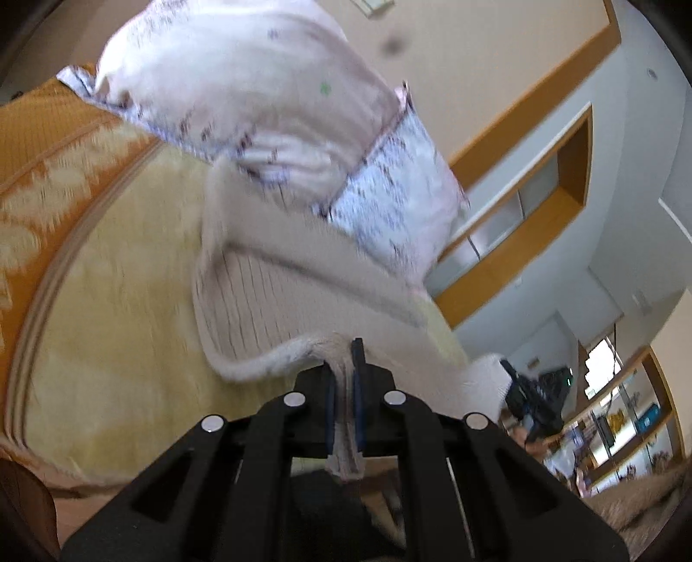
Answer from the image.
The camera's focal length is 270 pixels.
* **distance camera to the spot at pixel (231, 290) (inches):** 8.5
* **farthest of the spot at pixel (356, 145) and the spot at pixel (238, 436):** spot at pixel (356, 145)
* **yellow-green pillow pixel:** Yellow-green pillow not visible.
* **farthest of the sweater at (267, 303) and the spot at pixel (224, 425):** sweater at (267, 303)
